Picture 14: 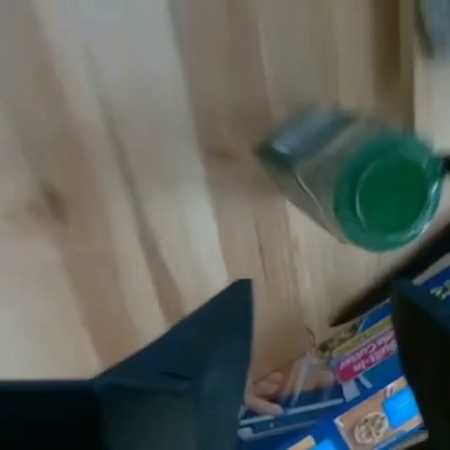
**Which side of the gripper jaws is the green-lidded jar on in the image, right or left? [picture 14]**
right

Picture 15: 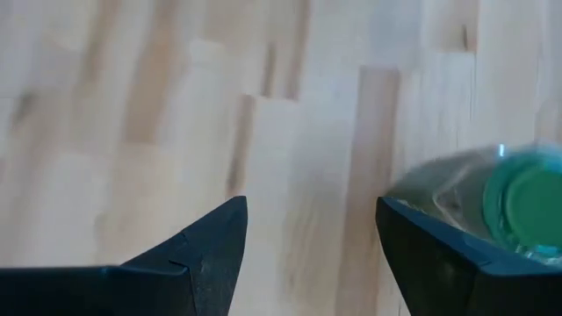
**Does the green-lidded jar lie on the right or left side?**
right

